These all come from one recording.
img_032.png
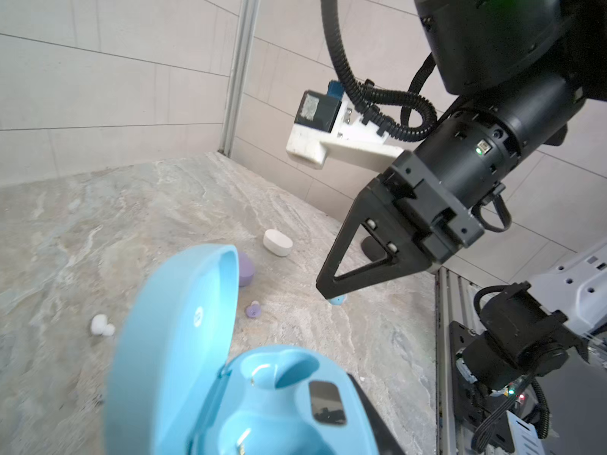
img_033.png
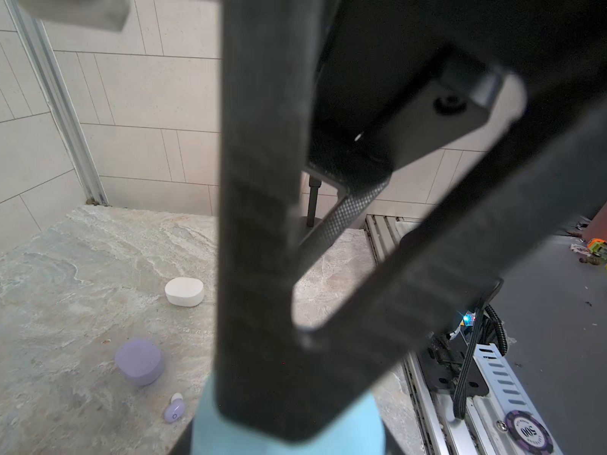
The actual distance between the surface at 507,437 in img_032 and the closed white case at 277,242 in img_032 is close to 0.418 metres.
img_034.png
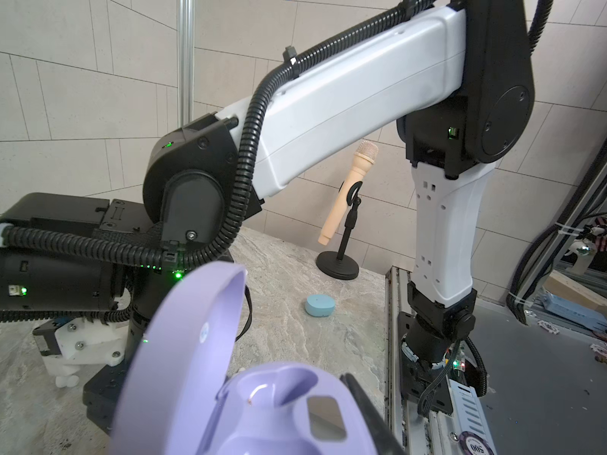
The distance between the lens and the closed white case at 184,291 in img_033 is 0.379 metres.
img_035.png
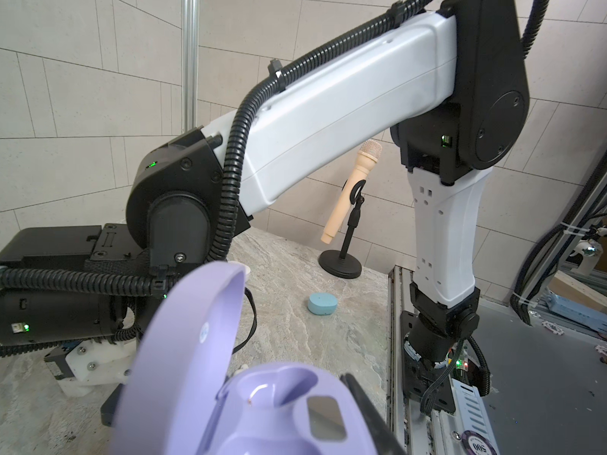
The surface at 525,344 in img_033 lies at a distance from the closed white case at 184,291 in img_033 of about 0.513 metres.
